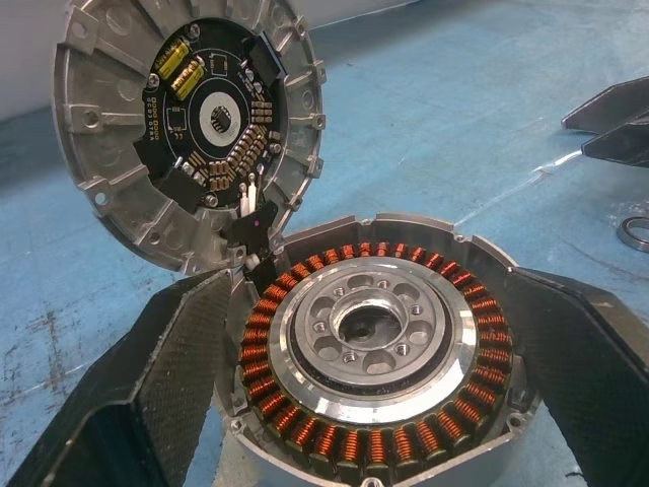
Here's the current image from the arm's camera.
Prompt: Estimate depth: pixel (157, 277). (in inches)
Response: About 7.9 inches.

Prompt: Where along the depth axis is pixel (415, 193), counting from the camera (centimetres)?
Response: Roughly 22.2 centimetres from the viewpoint.

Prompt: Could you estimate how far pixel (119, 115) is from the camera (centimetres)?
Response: Around 9.4 centimetres.

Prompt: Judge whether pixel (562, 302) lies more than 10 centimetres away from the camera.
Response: No.

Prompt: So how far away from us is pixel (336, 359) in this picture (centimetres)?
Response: 11.0 centimetres.

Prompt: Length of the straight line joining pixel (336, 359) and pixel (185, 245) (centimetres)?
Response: Approximately 5.4 centimetres.

